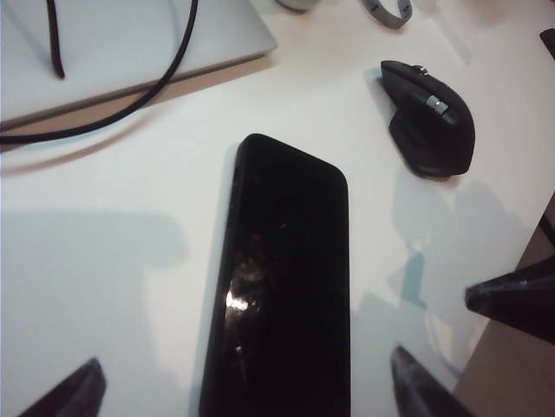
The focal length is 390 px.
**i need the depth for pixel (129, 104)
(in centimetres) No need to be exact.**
21 centimetres

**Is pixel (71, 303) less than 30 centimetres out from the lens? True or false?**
true

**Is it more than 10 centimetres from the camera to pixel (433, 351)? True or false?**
true

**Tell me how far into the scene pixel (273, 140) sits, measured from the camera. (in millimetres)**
247 millimetres

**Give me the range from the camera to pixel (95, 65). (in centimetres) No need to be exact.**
20 centimetres

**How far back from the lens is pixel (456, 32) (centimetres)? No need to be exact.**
52 centimetres

